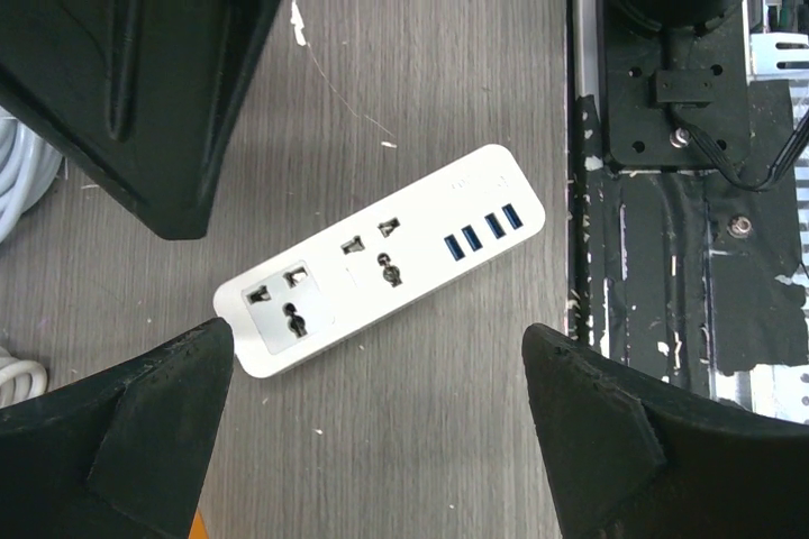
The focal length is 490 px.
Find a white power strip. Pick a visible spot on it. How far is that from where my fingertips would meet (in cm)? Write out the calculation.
Where the fingertips would meet: at (375, 331), depth ≈ 14.9 cm
White power strip: at (432, 230), depth ≈ 22.7 cm
Ahead = object depth - fingertip depth = 22.7 - 14.9 = 7.8 cm
Right of the fingertips ≈ 2.5 cm
Down from the fingertips ≈ -3.7 cm
Total distance = √(ahead² + right² + down²) = √(7.8² + 2.5² + (-3.7)²) = 9.0 cm
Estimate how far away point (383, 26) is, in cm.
27.3
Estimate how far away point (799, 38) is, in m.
0.254
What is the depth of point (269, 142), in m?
0.272
